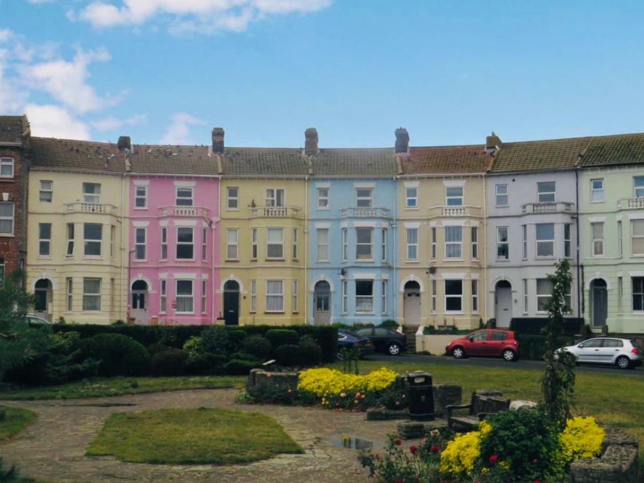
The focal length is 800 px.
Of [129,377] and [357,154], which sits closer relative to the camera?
[129,377]

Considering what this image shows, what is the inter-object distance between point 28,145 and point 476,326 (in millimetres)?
28923

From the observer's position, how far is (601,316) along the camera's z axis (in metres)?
47.2

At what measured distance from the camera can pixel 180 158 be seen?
5209 cm

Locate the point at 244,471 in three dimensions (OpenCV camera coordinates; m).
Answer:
(-1.25, 3.68, 12.75)

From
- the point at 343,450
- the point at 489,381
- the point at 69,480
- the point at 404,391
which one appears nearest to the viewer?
the point at 69,480

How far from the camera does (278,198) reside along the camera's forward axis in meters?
51.8

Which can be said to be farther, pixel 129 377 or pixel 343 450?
pixel 129 377

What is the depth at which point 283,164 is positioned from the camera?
172 ft

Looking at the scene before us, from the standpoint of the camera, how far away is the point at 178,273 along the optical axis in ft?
163

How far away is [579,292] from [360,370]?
21818mm

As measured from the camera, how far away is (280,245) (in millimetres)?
50826

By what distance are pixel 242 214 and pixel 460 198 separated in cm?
1387

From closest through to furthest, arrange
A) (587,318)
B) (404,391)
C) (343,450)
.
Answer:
(343,450) < (404,391) < (587,318)

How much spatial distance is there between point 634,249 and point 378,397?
29905mm

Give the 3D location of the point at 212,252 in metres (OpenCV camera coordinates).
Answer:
(-6.94, 0.67, 51.00)

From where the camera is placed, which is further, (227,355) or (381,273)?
(381,273)

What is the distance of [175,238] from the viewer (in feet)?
164

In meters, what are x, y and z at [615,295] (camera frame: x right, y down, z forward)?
(16.50, 3.04, 45.26)

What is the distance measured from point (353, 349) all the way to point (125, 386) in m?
7.97

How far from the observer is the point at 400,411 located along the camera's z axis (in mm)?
19322

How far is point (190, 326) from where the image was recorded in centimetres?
3152

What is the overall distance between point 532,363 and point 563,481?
88.4 feet
